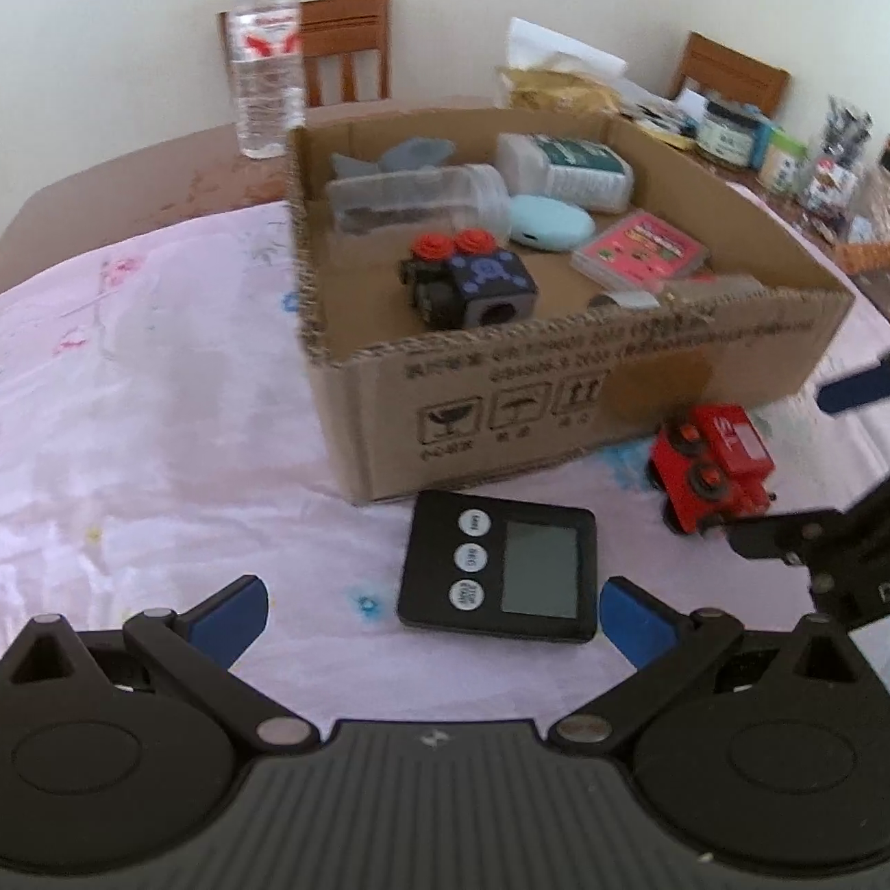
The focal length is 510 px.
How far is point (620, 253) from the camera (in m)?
0.26
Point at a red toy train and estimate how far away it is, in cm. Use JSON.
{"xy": [712, 464], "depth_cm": 17.5}
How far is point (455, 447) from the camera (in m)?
0.17
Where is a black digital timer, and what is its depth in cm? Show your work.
Location: (495, 566)
Endpoints: (406, 556), (596, 577)
Span in the image = √((596 - 406)² + (577 - 556)²) = 191 px
Actual span ≈ 6.7 cm
Distance from the camera = focal length × actual span / span in the image = 510 × 6.7 / 191 = 17.9 cm
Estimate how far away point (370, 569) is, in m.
0.18
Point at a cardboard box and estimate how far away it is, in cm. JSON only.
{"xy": [418, 409], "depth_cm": 15.2}
